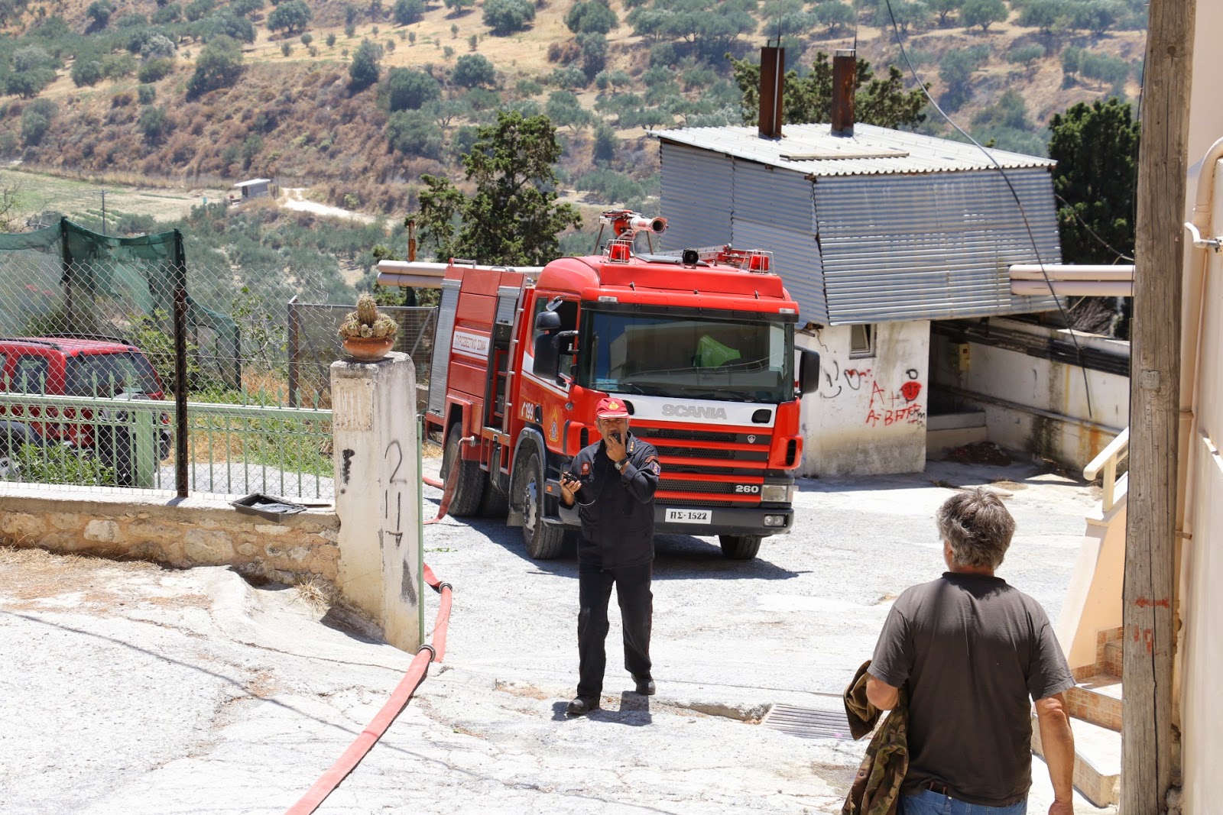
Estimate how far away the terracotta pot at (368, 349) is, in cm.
825.0
